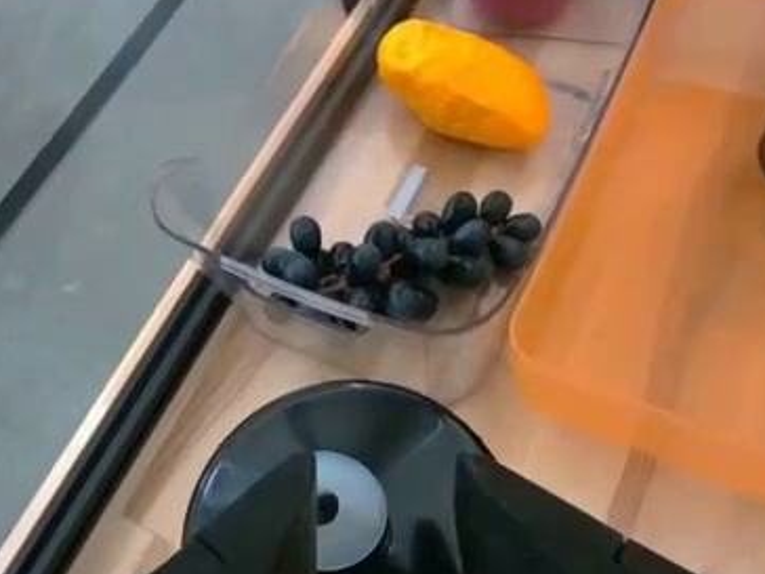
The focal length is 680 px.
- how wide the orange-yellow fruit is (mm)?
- 55 mm
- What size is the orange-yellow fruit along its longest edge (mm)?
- 103 mm
